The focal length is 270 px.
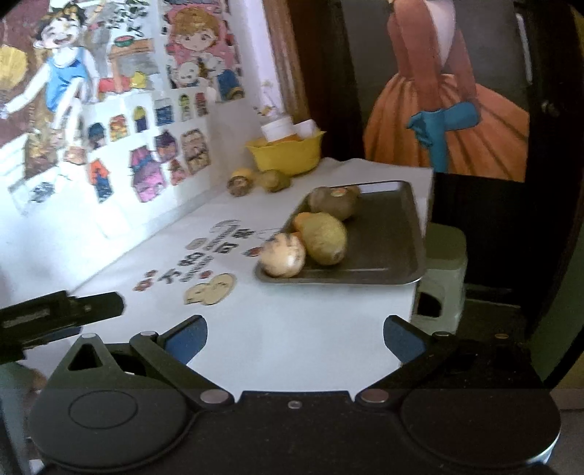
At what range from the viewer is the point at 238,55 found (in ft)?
2.030

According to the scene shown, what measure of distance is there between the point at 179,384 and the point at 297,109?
0.797 m

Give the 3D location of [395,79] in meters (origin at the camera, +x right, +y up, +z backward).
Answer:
(0.325, 0.559, -0.714)

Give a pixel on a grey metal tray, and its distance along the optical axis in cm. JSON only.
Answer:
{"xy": [394, 233], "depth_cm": 36.6}

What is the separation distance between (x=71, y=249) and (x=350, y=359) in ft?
1.551

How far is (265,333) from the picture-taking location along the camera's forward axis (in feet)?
0.860

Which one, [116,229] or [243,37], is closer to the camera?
[116,229]

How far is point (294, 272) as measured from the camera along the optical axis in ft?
1.034

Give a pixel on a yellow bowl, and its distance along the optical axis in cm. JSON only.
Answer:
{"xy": [286, 152], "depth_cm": 62.1}

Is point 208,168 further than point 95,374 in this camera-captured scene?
Yes

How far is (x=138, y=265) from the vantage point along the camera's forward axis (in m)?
0.425

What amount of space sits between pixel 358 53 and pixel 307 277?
2.674 ft

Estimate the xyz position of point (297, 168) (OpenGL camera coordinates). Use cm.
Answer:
(0.6, 20.7, -66.2)

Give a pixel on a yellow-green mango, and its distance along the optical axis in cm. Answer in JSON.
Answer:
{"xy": [325, 238], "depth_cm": 31.6}

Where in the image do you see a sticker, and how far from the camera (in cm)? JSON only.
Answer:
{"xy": [338, 192], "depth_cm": 41.1}

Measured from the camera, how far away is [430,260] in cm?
73.3

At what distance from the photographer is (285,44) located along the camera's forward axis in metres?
0.612

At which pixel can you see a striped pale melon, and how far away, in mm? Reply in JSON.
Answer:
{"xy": [282, 254], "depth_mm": 309}

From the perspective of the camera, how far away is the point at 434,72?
63.8cm

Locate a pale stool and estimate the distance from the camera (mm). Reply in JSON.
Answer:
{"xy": [443, 263], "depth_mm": 712}

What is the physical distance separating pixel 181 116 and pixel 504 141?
0.938m

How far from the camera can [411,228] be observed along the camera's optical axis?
0.351 metres

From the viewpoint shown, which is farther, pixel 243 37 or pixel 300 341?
pixel 243 37
